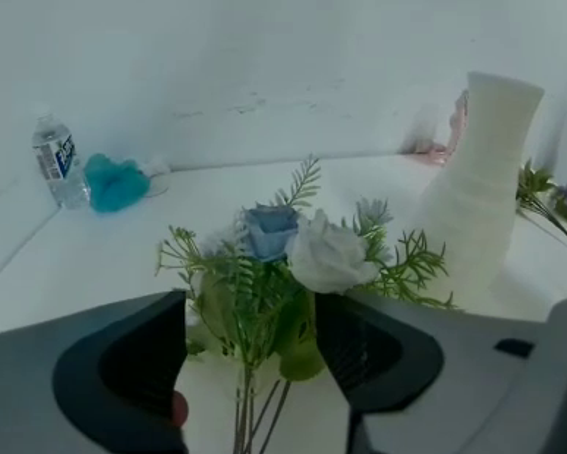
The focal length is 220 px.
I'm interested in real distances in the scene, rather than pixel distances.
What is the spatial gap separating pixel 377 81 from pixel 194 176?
45.1 centimetres

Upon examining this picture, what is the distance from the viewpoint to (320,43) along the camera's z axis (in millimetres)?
339

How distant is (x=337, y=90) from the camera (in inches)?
16.00

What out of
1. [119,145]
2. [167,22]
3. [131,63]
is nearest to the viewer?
[167,22]

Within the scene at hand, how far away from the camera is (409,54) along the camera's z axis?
1.248ft

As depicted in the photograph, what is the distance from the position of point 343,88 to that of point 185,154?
373 mm

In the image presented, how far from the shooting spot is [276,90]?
15.07 inches

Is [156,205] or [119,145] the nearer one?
[156,205]

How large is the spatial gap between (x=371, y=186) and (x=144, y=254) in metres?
0.395

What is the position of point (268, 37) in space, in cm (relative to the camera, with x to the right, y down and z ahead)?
(-1.6, -34.8, 31.4)

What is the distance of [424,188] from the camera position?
405 millimetres

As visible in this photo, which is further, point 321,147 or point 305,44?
point 321,147

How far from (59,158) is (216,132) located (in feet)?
0.996

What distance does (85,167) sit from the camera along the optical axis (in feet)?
1.019

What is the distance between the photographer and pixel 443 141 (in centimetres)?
54.3

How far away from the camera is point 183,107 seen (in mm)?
364

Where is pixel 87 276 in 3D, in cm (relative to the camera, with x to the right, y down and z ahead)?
(-25.2, 7.9, 22.9)

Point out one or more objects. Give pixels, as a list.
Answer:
- vase [485,188]
